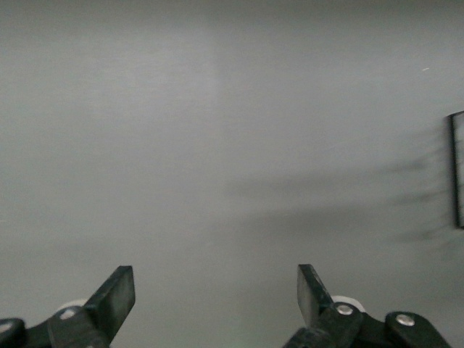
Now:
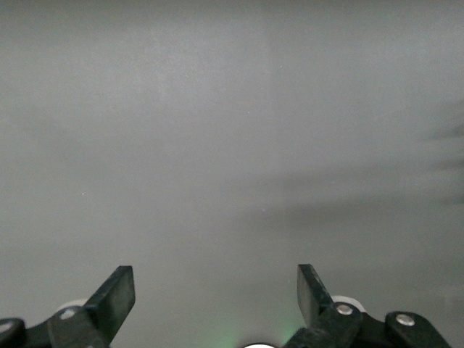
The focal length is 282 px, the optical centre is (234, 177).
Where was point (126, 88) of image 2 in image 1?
[53, 104]
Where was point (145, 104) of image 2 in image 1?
[75, 123]
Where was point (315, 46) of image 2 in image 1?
[266, 67]
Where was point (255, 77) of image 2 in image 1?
[199, 97]
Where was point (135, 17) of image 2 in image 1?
[64, 24]
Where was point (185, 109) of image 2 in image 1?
[121, 129]
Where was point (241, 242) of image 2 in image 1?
[184, 279]
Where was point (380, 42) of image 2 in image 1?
[336, 66]
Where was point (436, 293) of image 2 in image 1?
hidden
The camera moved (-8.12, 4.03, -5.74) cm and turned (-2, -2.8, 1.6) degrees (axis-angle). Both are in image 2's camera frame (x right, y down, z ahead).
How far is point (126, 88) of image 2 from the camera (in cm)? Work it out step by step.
Same point in image 1: (53, 104)
Lens distortion: small
Corrected for the turn = (53, 104) rotated by (2, 2.8, -1.6) degrees = (68, 101)
Parallax in x = 68 - 126 = -58 px
Pixels from centre = 68 - 234 = -166 px
Depth = (focal length * move right - pixels from centre * move ahead) / parallax = (282 * (-8.12) - (-166) * (-5.74)) / (-58) = (-2289.84 - 952.84) / (-58) = -3242.68 / (-58) = 55.9 cm
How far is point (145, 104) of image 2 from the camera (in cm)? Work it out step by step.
Same point in image 1: (75, 123)
Lens distortion: small
Corrected for the turn = (75, 123) rotated by (2, 2.8, -1.6) degrees = (90, 118)
Parallax in x = 90 - 145 = -55 px
Pixels from centre = 90 - 234 = -144 px
Depth = (focal length * move right - pixels from centre * move ahead) / parallax = (282 * (-8.12) - (-144) * (-5.74)) / (-55) = (-2289.84 - 826.56) / (-55) = -3116.4 / (-55) = 56.7 cm
